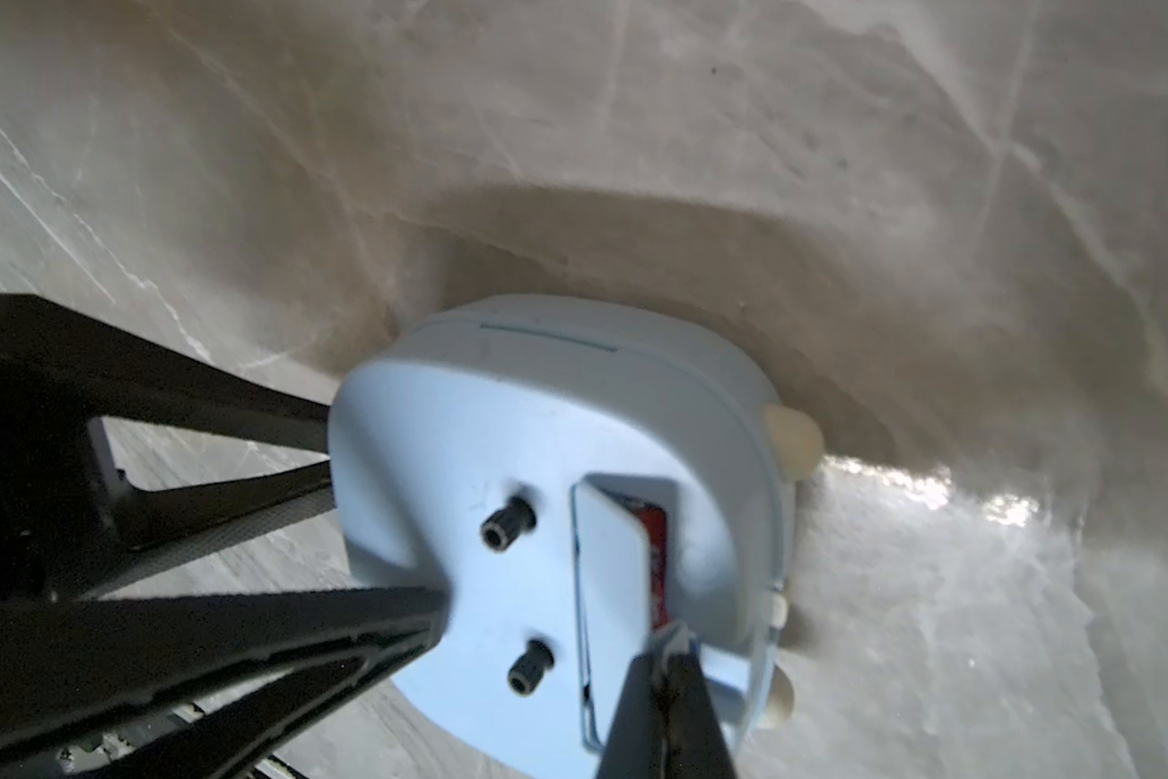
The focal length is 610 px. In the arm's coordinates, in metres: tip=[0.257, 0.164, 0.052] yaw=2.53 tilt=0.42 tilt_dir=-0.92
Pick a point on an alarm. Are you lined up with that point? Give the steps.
Alarm: pixel (548, 415)
Spot straight below the gripper: (683, 647)
Error right in the picture ≈ -0.023 m
Error up in the picture ≈ 0.036 m
Picture right, in the arm's axes = (cos(yaw), sin(yaw)) = (cos(2.53), sin(2.53)) = (-0.819, 0.574)
Picture up, in the arm's axes = (-sin(yaw), cos(yaw)) = (-0.574, -0.819)
Move = error right * picture right + error up * picture up = -0.023 * (-0.819, 0.574) + 0.036 * (-0.574, -0.819) = (-0.002, -0.043) m
New position = tip + move = (0.257, 0.164) + (-0.002, -0.043) = (0.255, 0.121) m
Distance to move = sqrt((-0.002)^2 + (-0.043)^2) = 0.043 m
Lined up (within 0.02 m)? 0.043 >= 0.02, so no
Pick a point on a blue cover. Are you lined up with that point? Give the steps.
Blue cover: pixel (613, 582)
Spot straight below the gripper: (683, 647)
Error right in the picture ≈ -0.012 m
Error up in the picture ≈ 0.010 m
Picture right, in the arm's axes = (cos(yaw), sin(yaw)) = (cos(2.53), sin(2.53)) = (-0.819, 0.574)
Picture up, in the arm's axes = (-sin(yaw), cos(yaw)) = (-0.574, -0.819)
Move = error right * picture right + error up * picture up = -0.012 * (-0.819, 0.574) + 0.010 * (-0.574, -0.819) = (0.004, -0.015) m
New position = tip + move = (0.257, 0.164) + (0.004, -0.015) = (0.261, 0.149) m
Distance to move = sqrt(0.004^2 + (-0.015)^2) = 0.016 m
Lined up (within 0.02 m)? 0.016 < 0.02, so yes
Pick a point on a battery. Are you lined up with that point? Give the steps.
Battery: pixel (659, 548)
Spot straight below the gripper: (683, 647)
Error right in the picture ≈ -0.004 m
Error up in the picture ≈ 0.018 m
Picture right, in the arm's axes = (cos(yaw), sin(yaw)) = (cos(2.53), sin(2.53)) = (-0.819, 0.574)
Picture up, in the arm's axes = (-sin(yaw), cos(yaw)) = (-0.574, -0.819)
Move = error right * picture right + error up * picture up = -0.004 * (-0.819, 0.574) + 0.018 * (-0.574, -0.819) = (-0.007, -0.017) m
New position = tip + move = (0.257, 0.164) + (-0.007, -0.017) = (0.250, 0.147) m
Distance to move = sqrt((-0.007)^2 + (-0.017)^2) = 0.018 m
Lined up (within 0.02 m)? 0.018 < 0.02, so yes
